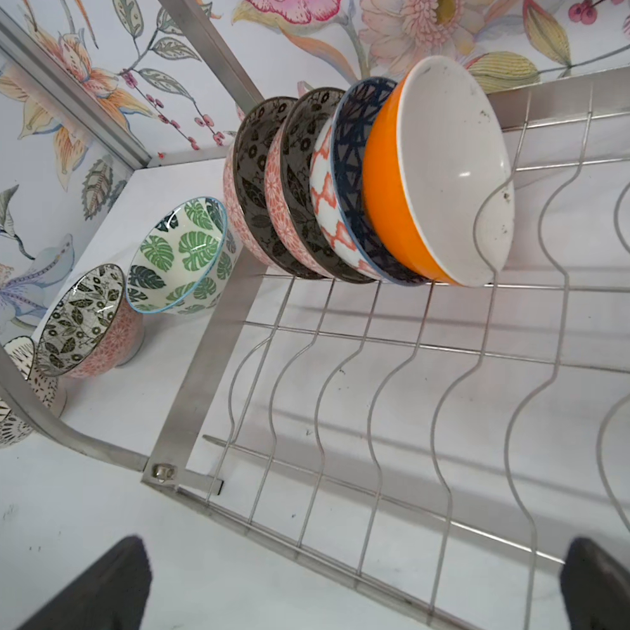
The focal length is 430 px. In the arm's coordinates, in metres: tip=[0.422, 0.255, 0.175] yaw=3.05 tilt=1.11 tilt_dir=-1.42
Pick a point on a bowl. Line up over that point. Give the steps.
Bowl: at (432, 123)
Going straight down, the gripper lands at: (493, 601)
Gap right in the picture ≈ 0.023 m, ignoring height (the point only appears left of the landing spot because of the viewpoint)
Gap up in the picture ≈ 0.210 m
Picture right, in the arm's axes = (cos(yaw), sin(yaw)) = (cos(3.05), sin(3.05)) = (-0.996, 0.091)
Picture up, in the arm's axes = (-sin(yaw), cos(yaw)) = (-0.091, -0.996)
Move = gap right × picture right + gap up × picture up = 0.023 × (-0.996, 0.091) + 0.210 × (-0.091, -0.996) = (-0.042, -0.207) m
Target = tip + move = (0.422, 0.255) + (-0.042, -0.207) = (0.380, 0.048) m
Distance to move = √((-0.042)² + (-0.207)²) = 0.211 m
Already lined up (within 0.02 m)? 0.211 ≥ 0.02, so no
